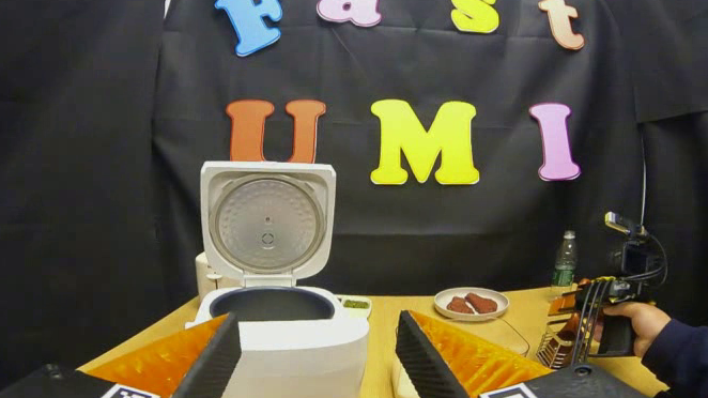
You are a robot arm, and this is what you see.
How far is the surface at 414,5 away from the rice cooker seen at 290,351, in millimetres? Somewhere around 1118 mm.
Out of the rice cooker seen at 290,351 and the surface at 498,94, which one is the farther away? The surface at 498,94 is farther.
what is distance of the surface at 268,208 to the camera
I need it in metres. Depth: 0.548 m.
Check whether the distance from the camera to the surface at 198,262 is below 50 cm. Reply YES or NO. NO
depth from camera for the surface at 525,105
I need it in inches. It's 36.6 in away.
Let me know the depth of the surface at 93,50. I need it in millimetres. Close to 643 mm.
